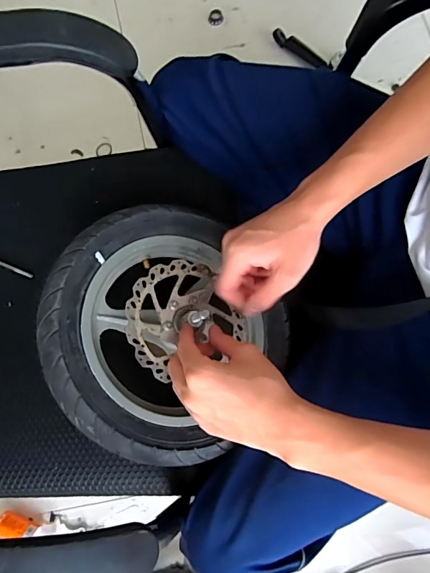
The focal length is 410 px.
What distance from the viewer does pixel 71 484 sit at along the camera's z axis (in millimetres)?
482

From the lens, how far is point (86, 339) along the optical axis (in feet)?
1.375

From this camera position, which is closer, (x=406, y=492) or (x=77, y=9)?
(x=406, y=492)

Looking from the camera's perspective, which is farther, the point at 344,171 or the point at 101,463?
the point at 101,463

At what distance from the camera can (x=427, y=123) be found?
38.3 cm

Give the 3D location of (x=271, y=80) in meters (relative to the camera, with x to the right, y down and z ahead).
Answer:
(0.066, -0.251, 0.548)

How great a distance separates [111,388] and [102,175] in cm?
31.9

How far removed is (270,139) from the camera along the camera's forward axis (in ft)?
1.770

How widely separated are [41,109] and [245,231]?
0.906m

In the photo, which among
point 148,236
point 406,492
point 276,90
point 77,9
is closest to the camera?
point 406,492

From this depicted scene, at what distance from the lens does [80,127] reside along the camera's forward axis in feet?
3.590

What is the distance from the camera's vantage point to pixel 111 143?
110.9cm

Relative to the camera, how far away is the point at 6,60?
0.429 meters

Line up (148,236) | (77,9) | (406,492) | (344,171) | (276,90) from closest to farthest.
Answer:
1. (406,492)
2. (344,171)
3. (148,236)
4. (276,90)
5. (77,9)

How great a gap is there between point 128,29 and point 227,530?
4.188ft

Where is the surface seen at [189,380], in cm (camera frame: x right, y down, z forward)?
(-2.3, 8.0, 33.9)

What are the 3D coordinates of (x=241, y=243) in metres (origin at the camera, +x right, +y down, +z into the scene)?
(0.023, -0.038, 0.392)

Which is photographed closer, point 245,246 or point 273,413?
point 273,413

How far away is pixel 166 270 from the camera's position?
446mm

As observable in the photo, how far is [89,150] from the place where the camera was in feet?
3.683

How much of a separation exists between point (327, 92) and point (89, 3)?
3.432 ft

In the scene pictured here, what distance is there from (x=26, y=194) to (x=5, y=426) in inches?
12.88

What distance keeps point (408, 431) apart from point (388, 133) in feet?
0.814
